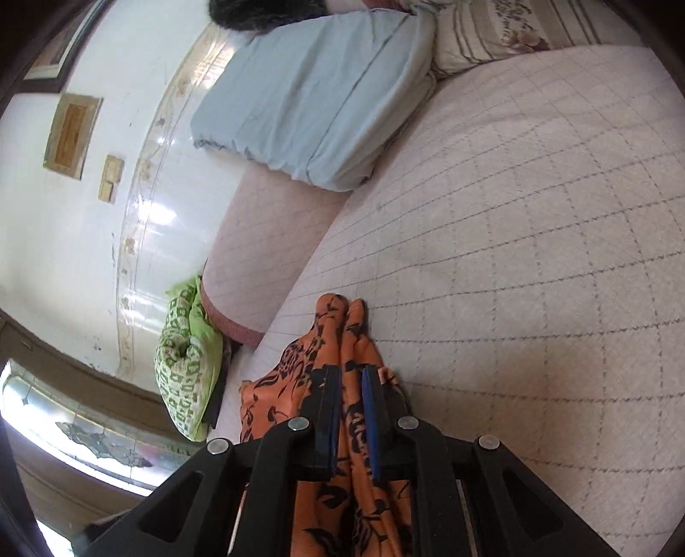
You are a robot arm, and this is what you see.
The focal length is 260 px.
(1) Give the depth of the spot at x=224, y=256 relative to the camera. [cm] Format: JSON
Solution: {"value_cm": 54.5}
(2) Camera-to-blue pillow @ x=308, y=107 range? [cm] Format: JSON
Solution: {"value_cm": 28.9}
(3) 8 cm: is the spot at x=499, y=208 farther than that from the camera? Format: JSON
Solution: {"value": true}
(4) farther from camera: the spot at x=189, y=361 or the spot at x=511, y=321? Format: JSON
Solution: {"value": "spot at x=189, y=361"}
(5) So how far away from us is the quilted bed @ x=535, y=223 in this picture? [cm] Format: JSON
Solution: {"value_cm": 12.8}
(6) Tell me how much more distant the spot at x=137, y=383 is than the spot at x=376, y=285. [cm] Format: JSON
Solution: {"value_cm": 84.0}
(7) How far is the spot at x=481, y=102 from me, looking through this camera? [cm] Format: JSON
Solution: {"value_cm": 19.3}
